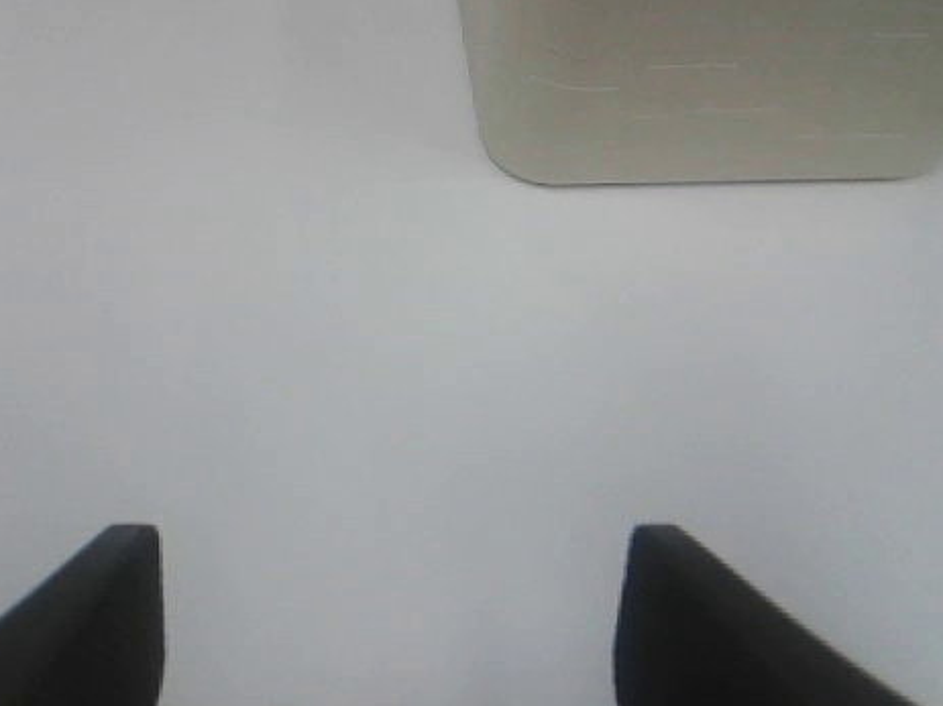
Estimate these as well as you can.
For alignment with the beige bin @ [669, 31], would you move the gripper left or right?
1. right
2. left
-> 1.
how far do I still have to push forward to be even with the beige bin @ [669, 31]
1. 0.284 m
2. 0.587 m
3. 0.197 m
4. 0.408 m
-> 1.
